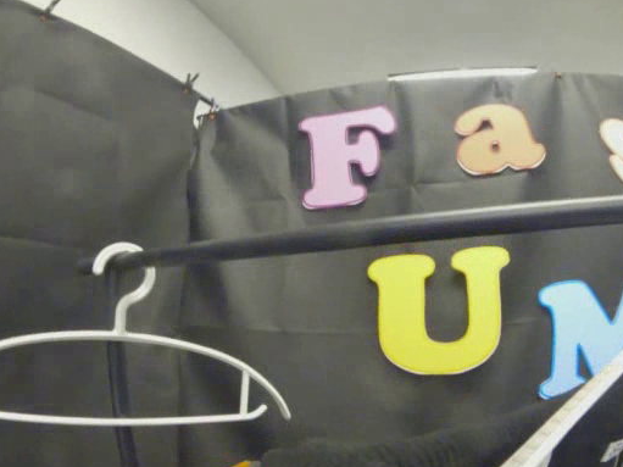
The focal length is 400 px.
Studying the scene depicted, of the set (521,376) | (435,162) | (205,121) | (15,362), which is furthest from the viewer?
(205,121)

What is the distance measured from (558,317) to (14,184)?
126.3 centimetres

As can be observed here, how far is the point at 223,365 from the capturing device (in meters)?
0.88

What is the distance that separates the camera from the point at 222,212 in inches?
44.42

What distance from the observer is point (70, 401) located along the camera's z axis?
0.66 metres

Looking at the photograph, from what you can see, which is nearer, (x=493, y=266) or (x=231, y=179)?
(x=493, y=266)

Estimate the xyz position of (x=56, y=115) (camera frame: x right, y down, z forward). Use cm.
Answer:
(-64.6, -36.7, 81.4)

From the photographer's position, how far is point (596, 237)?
30.10 inches

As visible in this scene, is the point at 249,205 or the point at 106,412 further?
the point at 249,205

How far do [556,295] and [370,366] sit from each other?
476 mm

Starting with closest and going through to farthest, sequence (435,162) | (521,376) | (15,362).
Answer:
(15,362) < (521,376) < (435,162)

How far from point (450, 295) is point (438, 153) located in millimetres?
452

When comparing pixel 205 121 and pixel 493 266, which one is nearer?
pixel 493 266

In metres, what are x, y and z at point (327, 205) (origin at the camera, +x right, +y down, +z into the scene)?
(0.044, -0.086, 1.053)

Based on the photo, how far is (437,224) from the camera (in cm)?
23.3

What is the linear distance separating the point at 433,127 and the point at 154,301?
95.7 centimetres

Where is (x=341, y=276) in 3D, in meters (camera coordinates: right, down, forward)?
(0.076, 0.117, 0.944)

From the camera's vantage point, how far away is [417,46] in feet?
7.67

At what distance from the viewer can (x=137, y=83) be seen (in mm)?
1119

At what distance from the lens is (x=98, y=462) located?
66.5cm

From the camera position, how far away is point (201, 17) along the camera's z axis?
2213 mm

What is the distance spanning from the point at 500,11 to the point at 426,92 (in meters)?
1.57

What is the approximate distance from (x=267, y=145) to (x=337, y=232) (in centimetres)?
102.0
